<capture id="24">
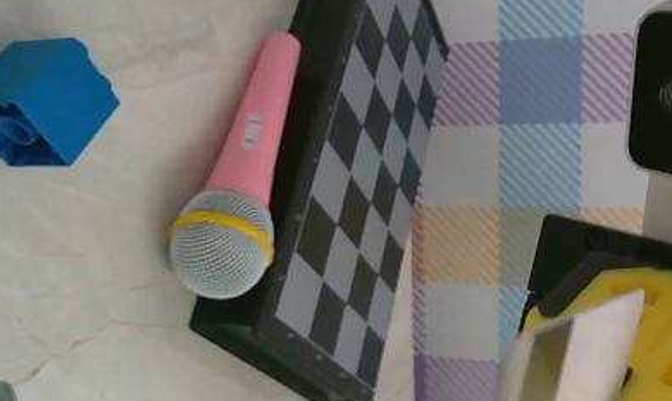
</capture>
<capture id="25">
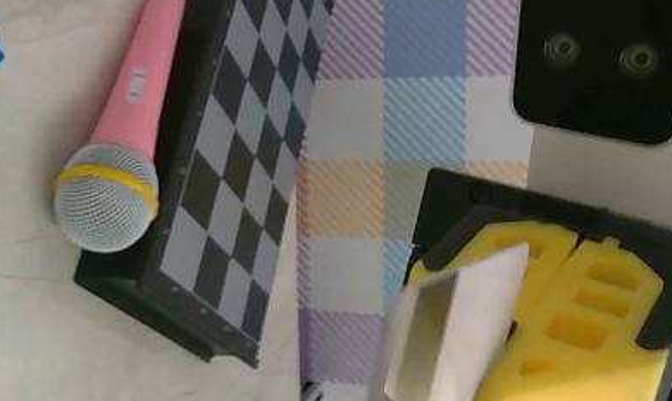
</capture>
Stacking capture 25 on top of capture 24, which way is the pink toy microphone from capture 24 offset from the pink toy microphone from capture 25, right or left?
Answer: right
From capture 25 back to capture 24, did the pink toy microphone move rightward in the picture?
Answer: yes
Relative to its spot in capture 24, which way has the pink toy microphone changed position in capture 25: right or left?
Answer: left
